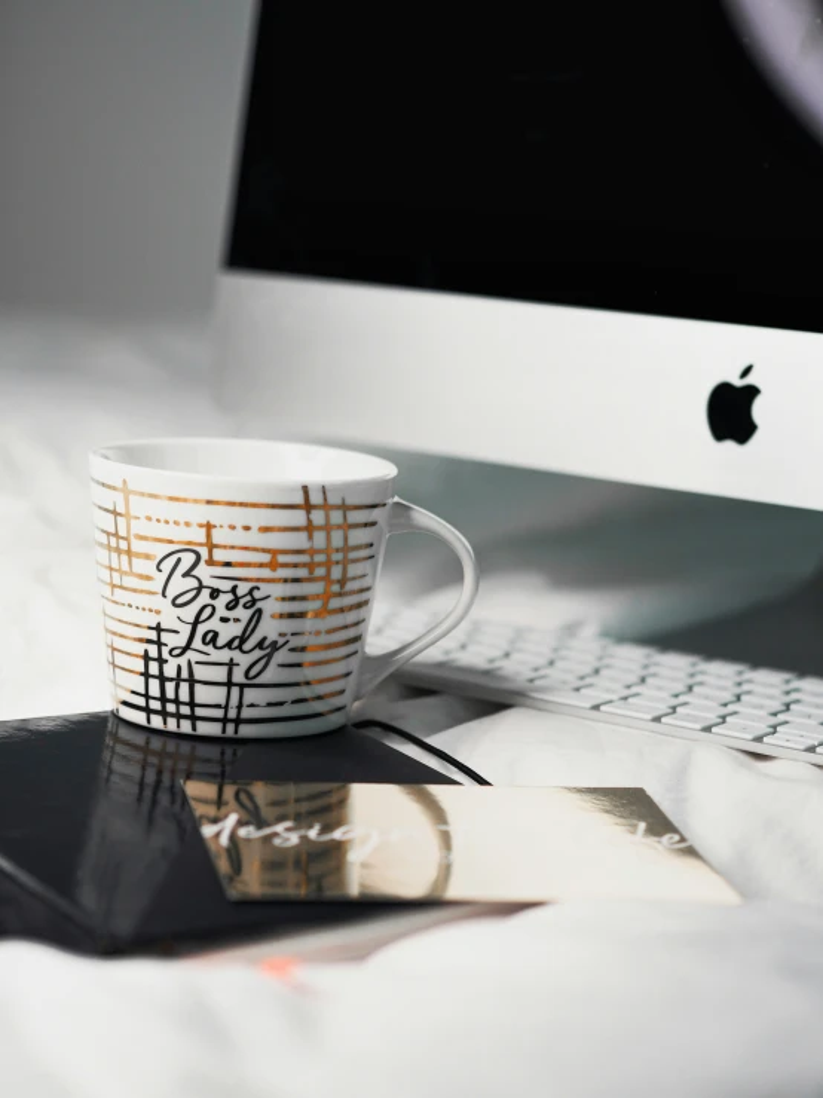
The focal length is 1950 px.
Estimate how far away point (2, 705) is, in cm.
63.5
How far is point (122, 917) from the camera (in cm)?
47.6
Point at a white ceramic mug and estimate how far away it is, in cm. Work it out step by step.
Pixel: (248, 581)
Edge pixels: (100, 575), (474, 590)
Size in the image = √((474 − 100)² + (590 − 575)²) = 374 px
Real size ≈ 11.4 cm
Depth = focal length × real size / size in the image = 1950 × 11.4 / 374 = 59.4 cm
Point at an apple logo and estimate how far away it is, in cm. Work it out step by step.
Pixel: (733, 410)
Edge pixels: (728, 437), (747, 366)
Size in the image = √((747 − 728)² + (437 − 366)²) = 73 px
Real size ≈ 2.7 cm
Depth = focal length × real size / size in the image = 1950 × 2.7 / 73 = 72.1 cm
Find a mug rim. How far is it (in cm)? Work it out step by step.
Pixel: (229, 477)
Edge pixels: (89, 450), (395, 468)
Size in the image = √((395 − 89)² + (468 − 450)²) = 307 px
Real size ≈ 9.7 cm
Depth = focal length × real size / size in the image = 1950 × 9.7 / 307 = 61.6 cm
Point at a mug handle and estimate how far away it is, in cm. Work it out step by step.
Pixel: (455, 615)
Edge pixels: (358, 700), (444, 522)
Size in the image = √((444 − 358)² + (700 − 522)²) = 198 px
Real size ≈ 6.5 cm
Depth = focal length × real size / size in the image = 1950 × 6.5 / 198 = 64.0 cm
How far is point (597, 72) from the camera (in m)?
0.757
